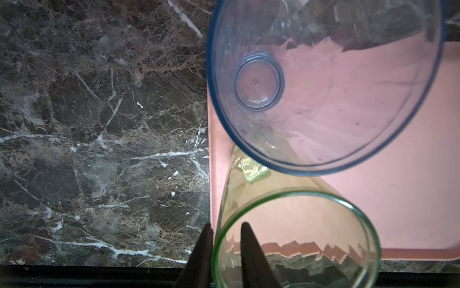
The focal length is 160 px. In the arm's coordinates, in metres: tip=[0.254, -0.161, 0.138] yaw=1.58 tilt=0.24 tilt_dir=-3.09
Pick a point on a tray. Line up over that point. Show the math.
Tray: at (403, 188)
Going straight down, the gripper lands at: (224, 157)
Gap right in the image ≈ 0.247 m
Gap up in the image ≈ -0.041 m
Image right, in the arm's axes = (cos(yaw), sin(yaw)) = (cos(1.58), sin(1.58)) = (-0.009, 1.000)
Image up, in the arm's axes = (-sin(yaw), cos(yaw)) = (-1.000, -0.009)
Move = gap right · image right + gap up · image up = 0.247 · (-0.009, 1.000) + (-0.041) · (-1.000, -0.009) = (0.039, 0.247) m
Goal = tip + move = (0.254, -0.161) + (0.039, 0.247) = (0.293, 0.086) m
Length of the move = √(0.039² + 0.247²) = 0.250 m
Lined up to begin with (within 0.02 m)? 0.250 ≥ 0.02, so no
